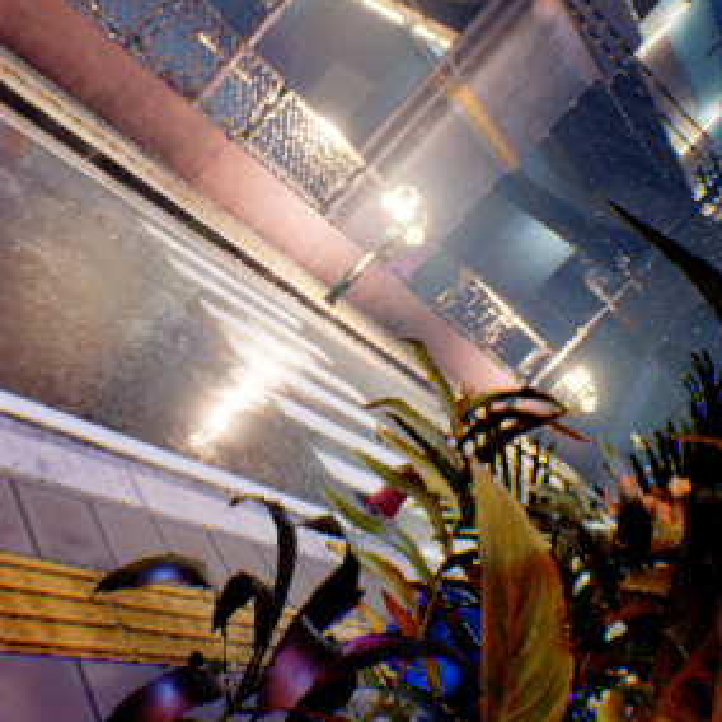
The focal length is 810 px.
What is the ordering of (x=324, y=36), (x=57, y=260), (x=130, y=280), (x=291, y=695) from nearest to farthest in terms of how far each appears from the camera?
(x=291, y=695) → (x=57, y=260) → (x=130, y=280) → (x=324, y=36)

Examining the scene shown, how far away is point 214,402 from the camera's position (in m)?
5.71

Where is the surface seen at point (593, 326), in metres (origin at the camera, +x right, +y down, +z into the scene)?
(7.95, -1.44, 29.34)

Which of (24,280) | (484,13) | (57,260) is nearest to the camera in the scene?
(24,280)

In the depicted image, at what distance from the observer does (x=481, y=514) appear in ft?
5.49

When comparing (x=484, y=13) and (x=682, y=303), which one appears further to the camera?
(x=682, y=303)

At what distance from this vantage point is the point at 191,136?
12029 millimetres

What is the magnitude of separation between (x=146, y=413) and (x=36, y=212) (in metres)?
2.38

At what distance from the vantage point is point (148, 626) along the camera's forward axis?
2.65 meters

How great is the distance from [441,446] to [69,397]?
2480mm

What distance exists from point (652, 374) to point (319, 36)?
50147 millimetres

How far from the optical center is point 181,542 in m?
3.27

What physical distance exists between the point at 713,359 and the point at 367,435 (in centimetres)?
3517

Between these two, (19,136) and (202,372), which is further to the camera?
(19,136)

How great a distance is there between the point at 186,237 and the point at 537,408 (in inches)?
654

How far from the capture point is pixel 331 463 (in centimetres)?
682

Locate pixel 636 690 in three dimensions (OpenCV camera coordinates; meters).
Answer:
(0.45, 0.54, 1.53)

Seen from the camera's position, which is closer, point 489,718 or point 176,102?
point 489,718

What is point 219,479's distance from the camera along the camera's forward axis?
470 centimetres

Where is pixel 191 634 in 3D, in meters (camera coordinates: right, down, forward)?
(-0.57, 0.88, 2.82)

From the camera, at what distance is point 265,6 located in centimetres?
4342

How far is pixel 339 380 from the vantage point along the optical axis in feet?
33.5

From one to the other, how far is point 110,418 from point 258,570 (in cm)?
118
